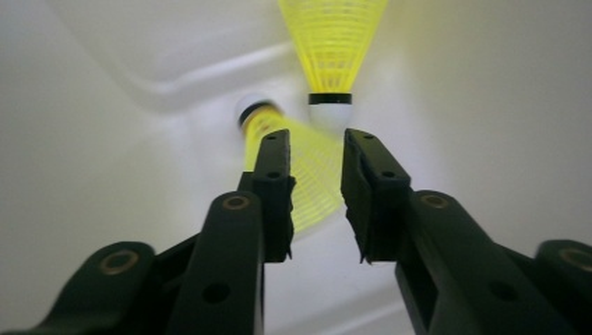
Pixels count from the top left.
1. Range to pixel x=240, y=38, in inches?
Around 7.8 inches.
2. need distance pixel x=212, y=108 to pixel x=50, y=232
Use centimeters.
Around 12.7 centimeters.
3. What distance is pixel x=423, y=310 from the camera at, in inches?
Around 2.7 inches.
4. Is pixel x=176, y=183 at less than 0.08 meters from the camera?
No.
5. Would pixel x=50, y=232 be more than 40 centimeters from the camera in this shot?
No.
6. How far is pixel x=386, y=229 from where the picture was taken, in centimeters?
Around 8.3 centimeters.
